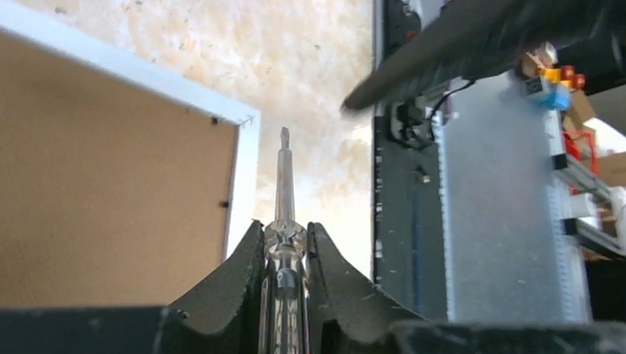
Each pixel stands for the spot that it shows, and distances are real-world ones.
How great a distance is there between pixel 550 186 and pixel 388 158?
18.87 inches

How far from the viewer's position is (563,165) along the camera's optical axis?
81.6 cm

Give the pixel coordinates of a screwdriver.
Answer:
[285,174]

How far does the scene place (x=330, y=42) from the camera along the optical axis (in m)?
0.446

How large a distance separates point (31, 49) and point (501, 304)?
57.0 centimetres

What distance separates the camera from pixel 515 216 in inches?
25.96

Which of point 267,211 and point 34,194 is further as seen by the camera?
point 267,211

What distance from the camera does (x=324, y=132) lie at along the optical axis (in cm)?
40.8

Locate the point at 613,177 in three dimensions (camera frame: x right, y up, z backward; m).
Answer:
(1.920, -0.007, -2.849)

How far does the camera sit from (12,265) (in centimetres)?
20.0

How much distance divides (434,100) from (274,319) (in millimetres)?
483

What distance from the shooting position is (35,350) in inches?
1.23

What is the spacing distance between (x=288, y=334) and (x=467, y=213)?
19.45 inches

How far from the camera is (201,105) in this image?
0.941 feet

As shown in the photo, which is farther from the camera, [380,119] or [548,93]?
[548,93]

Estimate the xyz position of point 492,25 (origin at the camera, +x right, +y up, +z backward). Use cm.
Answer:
(5.3, 4.5, -13.1)

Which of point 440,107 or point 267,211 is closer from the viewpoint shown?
point 267,211

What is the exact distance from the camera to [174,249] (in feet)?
0.842
